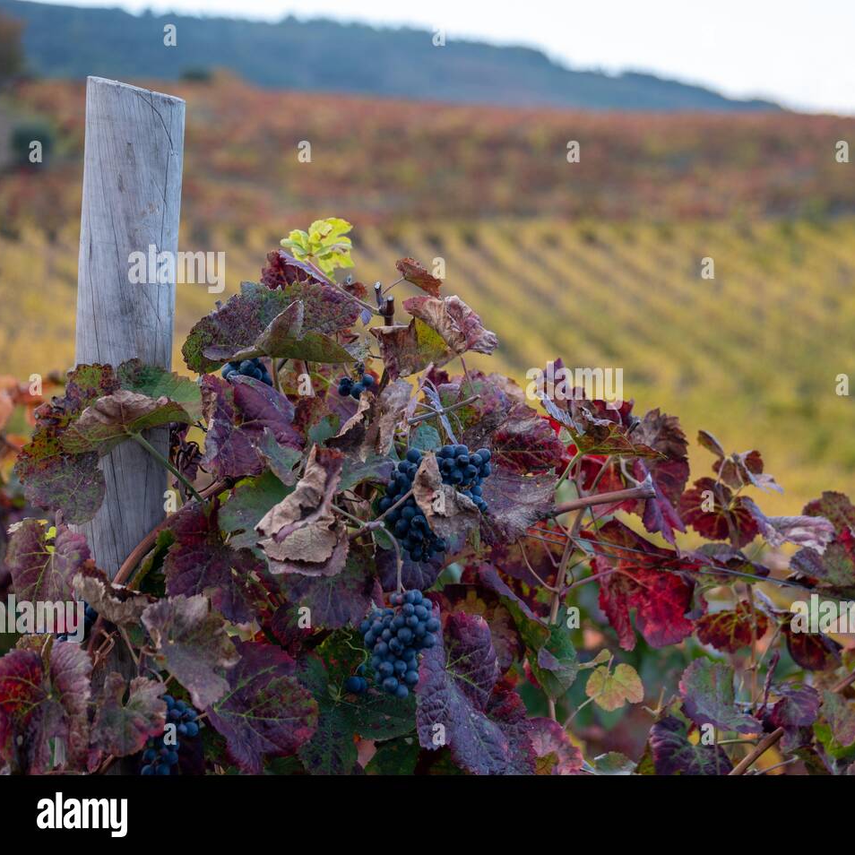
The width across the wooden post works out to 0.08 metres.
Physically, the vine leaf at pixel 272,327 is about 0.14 metres in length.
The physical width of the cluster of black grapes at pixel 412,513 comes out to 0.08 metres.
